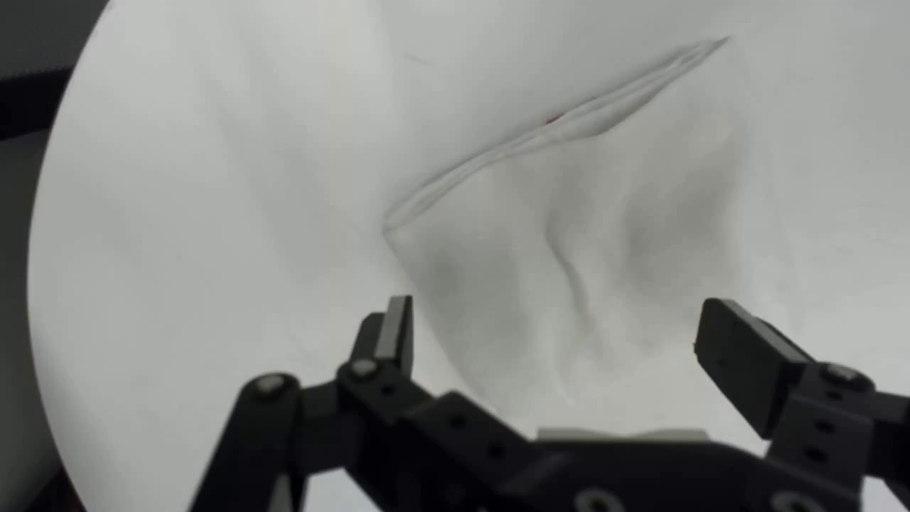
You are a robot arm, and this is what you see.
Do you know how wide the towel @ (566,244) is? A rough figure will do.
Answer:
8 inches
